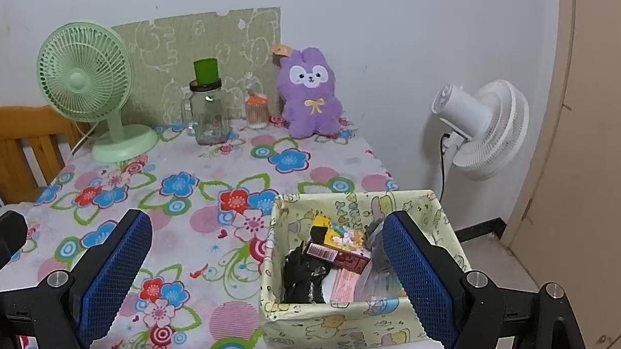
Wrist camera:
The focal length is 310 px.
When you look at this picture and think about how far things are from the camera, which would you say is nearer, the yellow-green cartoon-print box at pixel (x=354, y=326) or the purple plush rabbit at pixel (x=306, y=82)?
the yellow-green cartoon-print box
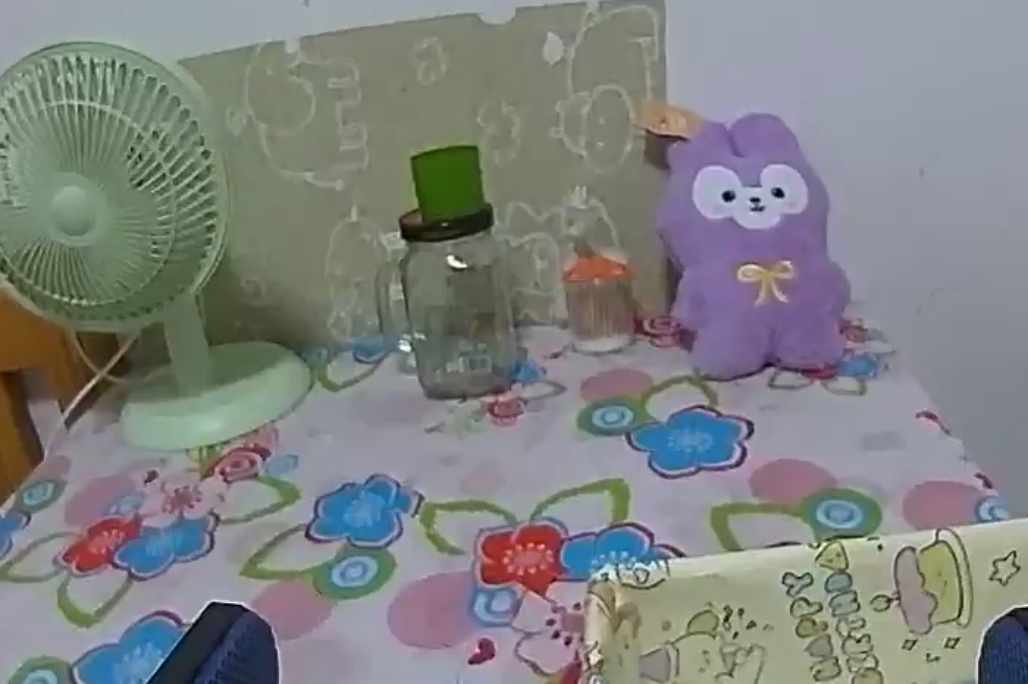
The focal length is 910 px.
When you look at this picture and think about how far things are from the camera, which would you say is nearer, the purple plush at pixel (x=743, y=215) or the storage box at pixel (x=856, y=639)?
the storage box
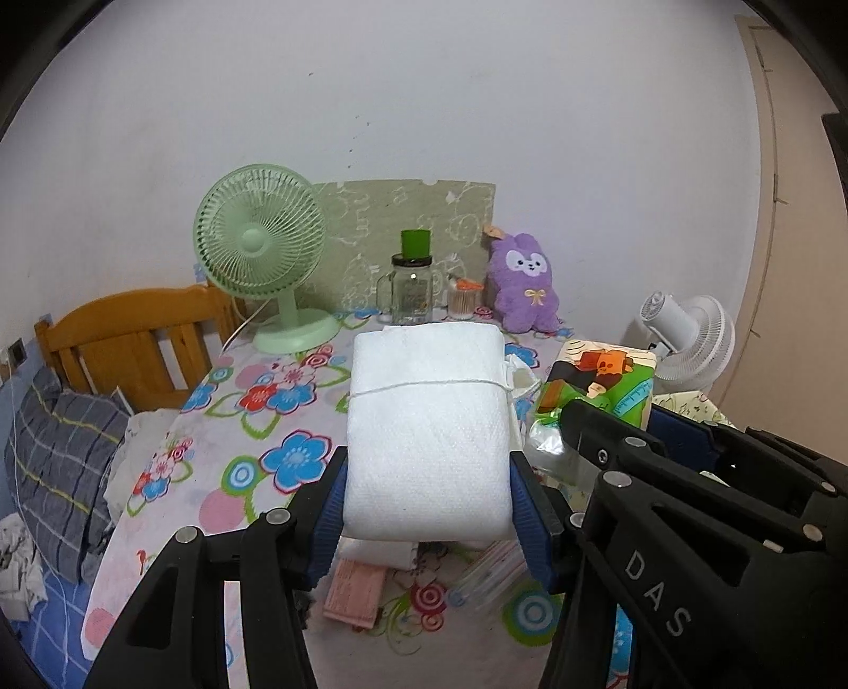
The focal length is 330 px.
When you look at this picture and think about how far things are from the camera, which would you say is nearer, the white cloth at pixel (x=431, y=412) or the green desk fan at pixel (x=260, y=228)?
the white cloth
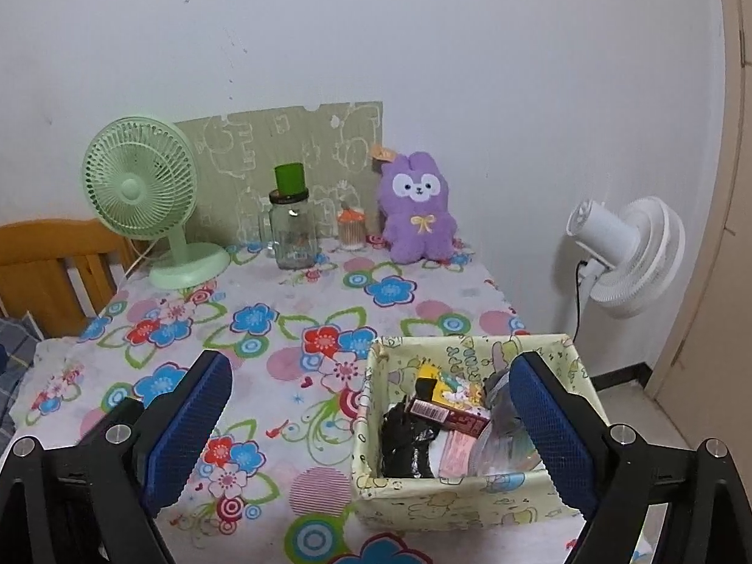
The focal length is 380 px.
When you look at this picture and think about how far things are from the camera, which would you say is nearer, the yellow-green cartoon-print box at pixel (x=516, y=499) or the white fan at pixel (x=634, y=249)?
the yellow-green cartoon-print box
